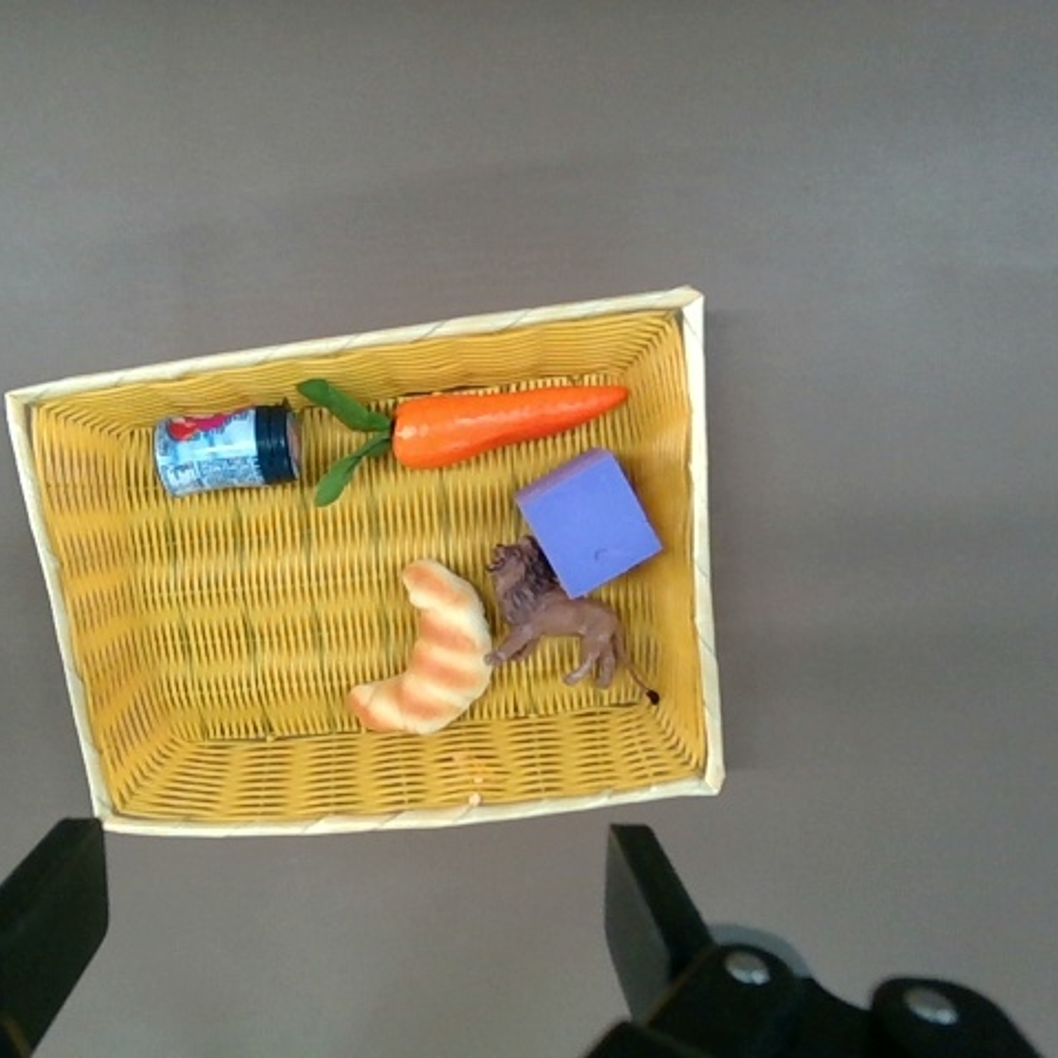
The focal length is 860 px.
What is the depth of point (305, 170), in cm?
51.5
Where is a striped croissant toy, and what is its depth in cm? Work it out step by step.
Pixel: (448, 673)
Edge pixels: (400, 730), (465, 583)
Apparent size = √((465 − 400)² + (730 − 583)²) = 161 px
Actual size ≈ 10.3 cm
Distance from the camera = focal length × actual size ÷ apparent size = 860 × 10.3 ÷ 161 = 55.0 cm
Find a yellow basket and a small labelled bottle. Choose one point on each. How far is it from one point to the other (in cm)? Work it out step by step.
Yellow basket: pixel (223, 618), depth ≈ 56.5 cm
Small labelled bottle: pixel (243, 450), depth ≈ 49.4 cm
Offset in the image plane ≈ 10.8 cm
Depth offset = 56.5 − 49.4 = 7.1 cm
Straight-line distance = √(offset in the image plane² + depth offset²) = √(10.8² + 7.1²) = 12.9 cm
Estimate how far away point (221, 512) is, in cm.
55.1
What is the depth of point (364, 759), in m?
0.558
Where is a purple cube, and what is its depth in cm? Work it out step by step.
Pixel: (585, 516)
Edge pixels: (558, 467), (618, 575)
Apparent size = √((618 − 558)² + (575 − 467)²) = 124 px
Actual size ≈ 7.0 cm
Distance from the camera = focal length × actual size ÷ apparent size = 860 × 7.0 ÷ 124 = 48.5 cm
